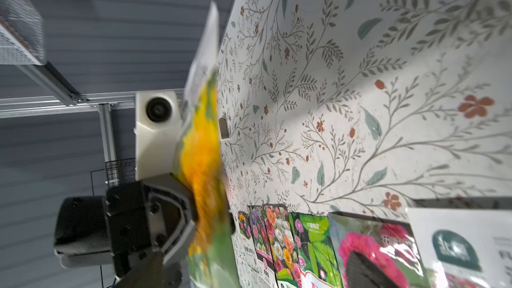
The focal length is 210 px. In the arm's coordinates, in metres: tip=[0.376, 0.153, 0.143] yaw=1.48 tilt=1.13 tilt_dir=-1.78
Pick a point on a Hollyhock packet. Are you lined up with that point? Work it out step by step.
Hollyhock packet: pixel (381, 238)
Where the gripper would land if lowered vertically: (432, 191)
Gap right in the image ≈ -0.025 m
Gap up in the image ≈ -0.060 m
Image right, in the arm's axes = (cos(yaw), sin(yaw)) = (cos(1.48), sin(1.48)) = (0.091, 0.996)
Image up, in the arm's axes = (-sin(yaw), cos(yaw)) = (-0.996, 0.091)
Move = gap right × image right + gap up × image up = -0.025 × (0.091, 0.996) + (-0.060) × (-0.996, 0.091) = (0.057, -0.030) m
Target = tip + move = (0.376, 0.153) + (0.057, -0.030) = (0.433, 0.123) m
Distance to move = √(0.057² + (-0.030)²) = 0.064 m
Lined up (within 0.02 m)? 0.064 ≥ 0.02, so no
